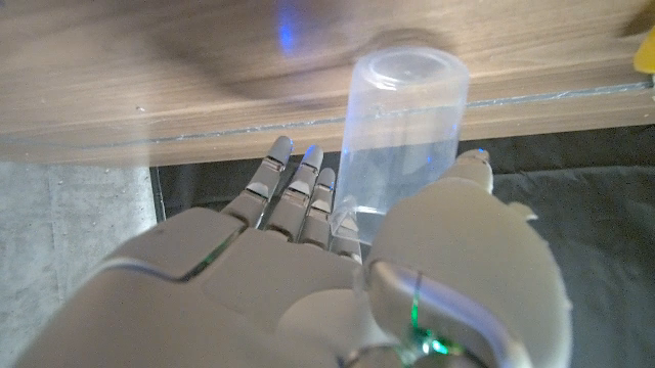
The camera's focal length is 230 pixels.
### point x=285, y=19 further than 20 cm from cam
Reply YES or NO.
NO.

### From where this photo was taken, how far away is point x=440, y=17?
The image puts point x=440, y=17 at a depth of 9.2 cm.

### At what distance from the camera does point x=64, y=261 appear?
From where the picture was taken, point x=64, y=261 is about 47.1 cm away.

